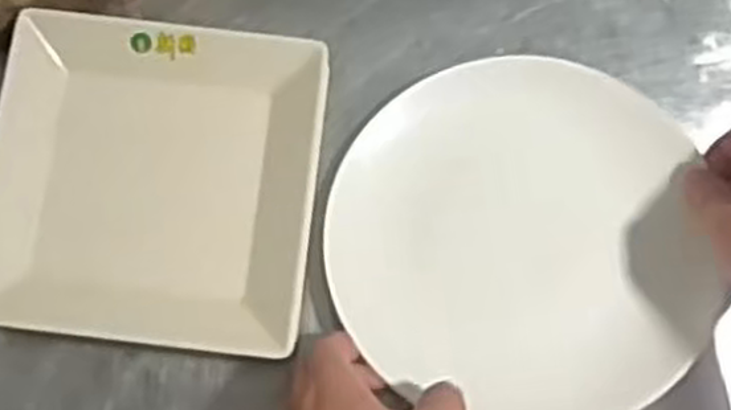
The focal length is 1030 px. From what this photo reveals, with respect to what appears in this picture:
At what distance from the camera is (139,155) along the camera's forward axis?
2.004 ft

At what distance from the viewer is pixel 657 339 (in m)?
0.591

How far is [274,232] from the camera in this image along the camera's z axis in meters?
0.595

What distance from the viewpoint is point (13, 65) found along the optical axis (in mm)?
597

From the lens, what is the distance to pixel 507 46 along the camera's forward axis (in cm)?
67.1

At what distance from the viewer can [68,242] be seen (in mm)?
598

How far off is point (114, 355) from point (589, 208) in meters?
0.294

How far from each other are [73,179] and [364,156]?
175mm

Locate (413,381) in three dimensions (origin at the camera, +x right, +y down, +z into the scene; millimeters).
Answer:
(27, 100, 596)

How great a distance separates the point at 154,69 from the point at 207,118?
0.141 feet

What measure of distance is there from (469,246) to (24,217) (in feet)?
0.858

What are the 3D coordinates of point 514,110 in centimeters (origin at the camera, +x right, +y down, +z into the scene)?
(9.2, -5.9, 64.2)

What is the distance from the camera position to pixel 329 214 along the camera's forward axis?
2.047 ft

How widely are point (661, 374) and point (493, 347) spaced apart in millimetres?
93

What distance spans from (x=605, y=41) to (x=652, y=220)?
0.436ft

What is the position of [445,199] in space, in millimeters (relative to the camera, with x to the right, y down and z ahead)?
(48, -4, 632)

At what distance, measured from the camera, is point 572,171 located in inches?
24.76

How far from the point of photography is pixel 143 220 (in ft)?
2.003
